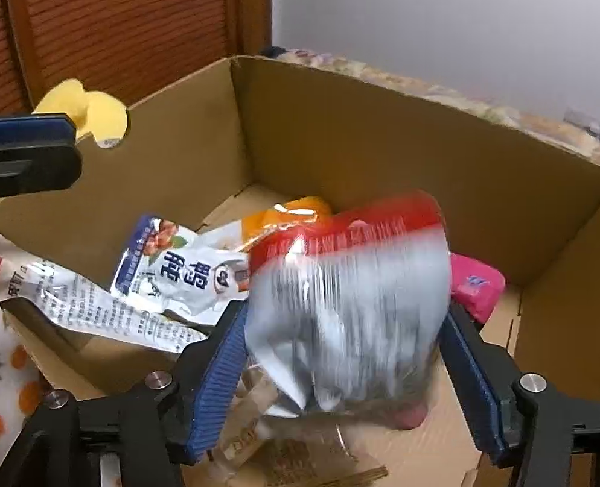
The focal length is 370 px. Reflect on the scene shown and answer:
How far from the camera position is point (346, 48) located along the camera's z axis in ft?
6.257

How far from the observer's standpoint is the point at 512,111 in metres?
1.012

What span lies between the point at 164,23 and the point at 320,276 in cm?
102.8

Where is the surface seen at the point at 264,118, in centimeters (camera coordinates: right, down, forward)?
(-3.0, -10.2, 29.2)

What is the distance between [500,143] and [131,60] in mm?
937

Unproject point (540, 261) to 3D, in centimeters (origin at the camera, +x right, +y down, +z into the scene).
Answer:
(17.3, 1.7, 23.0)

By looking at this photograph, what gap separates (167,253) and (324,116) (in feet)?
0.485

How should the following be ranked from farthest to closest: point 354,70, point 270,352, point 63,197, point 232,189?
1. point 354,70
2. point 232,189
3. point 63,197
4. point 270,352

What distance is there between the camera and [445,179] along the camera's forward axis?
0.779ft

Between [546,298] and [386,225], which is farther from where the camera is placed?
[546,298]

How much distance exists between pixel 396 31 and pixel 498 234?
186.1 centimetres

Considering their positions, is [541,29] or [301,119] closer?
[301,119]

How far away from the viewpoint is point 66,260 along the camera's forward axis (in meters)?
0.207

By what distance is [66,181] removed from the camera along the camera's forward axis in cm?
11.8

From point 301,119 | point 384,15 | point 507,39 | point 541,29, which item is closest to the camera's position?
point 301,119

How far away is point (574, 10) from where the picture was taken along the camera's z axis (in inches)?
43.28

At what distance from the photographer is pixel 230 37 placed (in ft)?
3.575

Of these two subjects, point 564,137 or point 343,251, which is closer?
point 343,251

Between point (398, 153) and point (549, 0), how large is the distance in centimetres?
173.8

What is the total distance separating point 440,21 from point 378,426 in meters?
1.914

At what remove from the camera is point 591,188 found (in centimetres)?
17.5

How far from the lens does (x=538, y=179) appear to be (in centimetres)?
19.7

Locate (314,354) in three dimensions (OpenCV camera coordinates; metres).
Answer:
(0.004, 0.031, 0.102)
